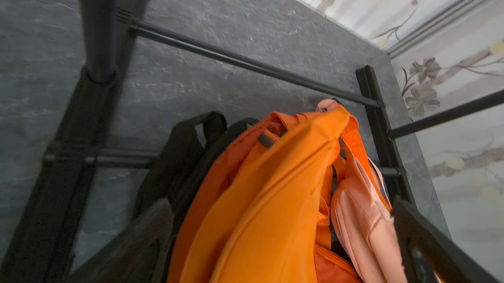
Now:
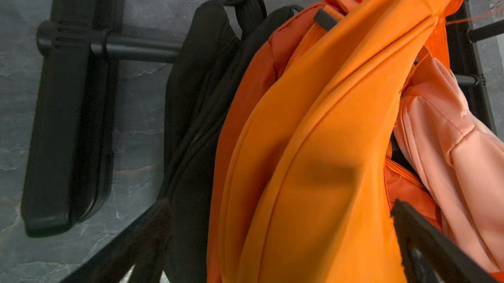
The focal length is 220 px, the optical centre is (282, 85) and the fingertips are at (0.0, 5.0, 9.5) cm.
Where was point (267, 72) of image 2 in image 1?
[222, 179]
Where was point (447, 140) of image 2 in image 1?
[365, 227]
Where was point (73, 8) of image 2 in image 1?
[79, 129]
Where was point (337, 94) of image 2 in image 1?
[263, 200]
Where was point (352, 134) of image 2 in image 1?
[273, 230]
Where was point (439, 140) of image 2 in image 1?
[361, 227]
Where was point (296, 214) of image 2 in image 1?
out of view
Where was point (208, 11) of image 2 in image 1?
[182, 129]
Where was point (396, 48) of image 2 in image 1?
[304, 166]
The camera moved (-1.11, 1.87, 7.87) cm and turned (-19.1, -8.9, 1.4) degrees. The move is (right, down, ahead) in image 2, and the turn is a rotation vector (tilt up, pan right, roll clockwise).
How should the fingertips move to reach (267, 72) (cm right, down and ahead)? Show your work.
In image 1: (222, 179)
Lens distortion: small, but non-square pixels can throw off triangulation
Depth by eye ≈ 14.3 cm
Right of the camera = (x - centre x) × depth / focal length = (267 - 282) × 14.3 / 220 = -1.0 cm
Down from the camera = (y - centre y) × depth / focal length = (72 - 85) × 14.3 / 220 = -0.8 cm
From the fingertips = (right, down, depth) - fingertips = (-1.0, -0.8, 14.3) - (0.0, 5.0, 9.5) = (-1.0, -5.8, 4.8) cm
Would the fingertips close on that exact spot? no
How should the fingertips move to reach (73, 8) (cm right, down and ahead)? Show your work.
In image 1: (79, 129)
Lens distortion: small
Corrected for the turn = (79, 129) rotated by (19.1, 8.9, -1.4) degrees = (137, 58)
Parallax in x = 137 - 73 = 64 px
Pixels from centre = 137 - 282 = -145 px
Depth = (focal length × move right - pixels from centre × move ahead) / parallax = (220 × (-1.11) - (-145) × 7.87) / 64 = (-244.2 - (-1141.15)) / 64 = 896.95 / 64 = 14.0 cm
Right of the camera ≈ -13.4 cm
Down from the camera ≈ -4.6 cm
From the fingertips = (right, down, depth) - fingertips = (-13.4, -4.6, 14.0) - (0.0, 5.0, 9.5) = (-13.4, -9.6, 4.5) cm
Would the fingertips close on that exact spot? no
